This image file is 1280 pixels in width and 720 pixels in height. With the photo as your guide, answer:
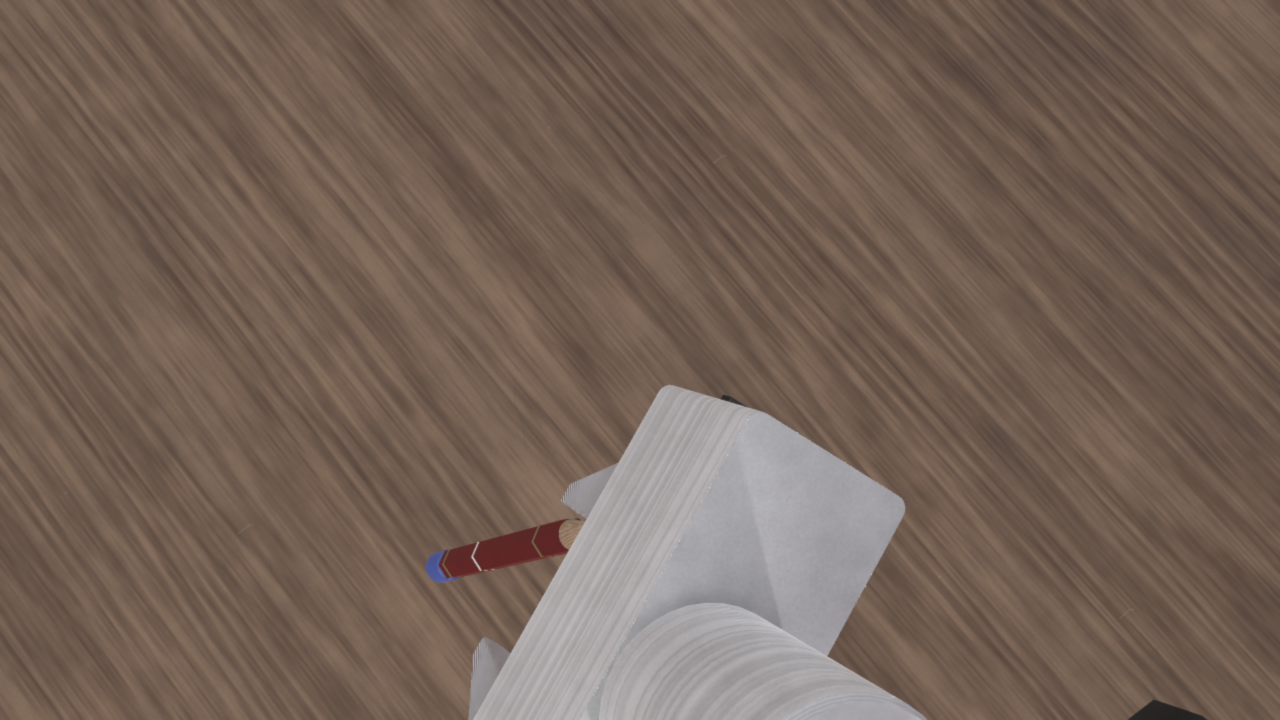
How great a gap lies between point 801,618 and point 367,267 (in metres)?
0.53

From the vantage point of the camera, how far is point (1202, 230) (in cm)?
82.4

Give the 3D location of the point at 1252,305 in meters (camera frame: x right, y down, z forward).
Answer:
(0.325, -0.029, 0.813)

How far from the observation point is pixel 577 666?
0.33 m

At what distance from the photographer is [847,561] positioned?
0.34 metres

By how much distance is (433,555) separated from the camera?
511 millimetres

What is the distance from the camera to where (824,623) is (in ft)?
1.10

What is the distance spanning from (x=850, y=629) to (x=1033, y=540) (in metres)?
0.10

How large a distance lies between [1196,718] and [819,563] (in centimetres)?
14.3

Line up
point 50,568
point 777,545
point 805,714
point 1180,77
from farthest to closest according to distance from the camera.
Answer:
1. point 1180,77
2. point 50,568
3. point 777,545
4. point 805,714

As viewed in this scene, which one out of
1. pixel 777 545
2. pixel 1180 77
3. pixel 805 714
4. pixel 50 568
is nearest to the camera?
pixel 805 714

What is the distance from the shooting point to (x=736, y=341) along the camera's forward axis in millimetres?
807

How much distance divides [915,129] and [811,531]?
0.54m

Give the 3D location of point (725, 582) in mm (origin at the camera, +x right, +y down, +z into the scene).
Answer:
(18, 47, 326)

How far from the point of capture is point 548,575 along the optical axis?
776mm

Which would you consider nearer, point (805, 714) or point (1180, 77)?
point (805, 714)

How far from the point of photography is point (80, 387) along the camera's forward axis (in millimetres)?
800

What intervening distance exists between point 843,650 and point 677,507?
1.514 ft

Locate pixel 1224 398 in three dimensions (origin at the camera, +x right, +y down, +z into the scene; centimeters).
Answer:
(30.6, 2.0, 80.0)

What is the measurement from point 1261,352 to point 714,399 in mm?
556

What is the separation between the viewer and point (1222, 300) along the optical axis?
81.4 cm

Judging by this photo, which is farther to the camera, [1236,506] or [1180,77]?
[1180,77]

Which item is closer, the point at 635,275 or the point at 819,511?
the point at 819,511
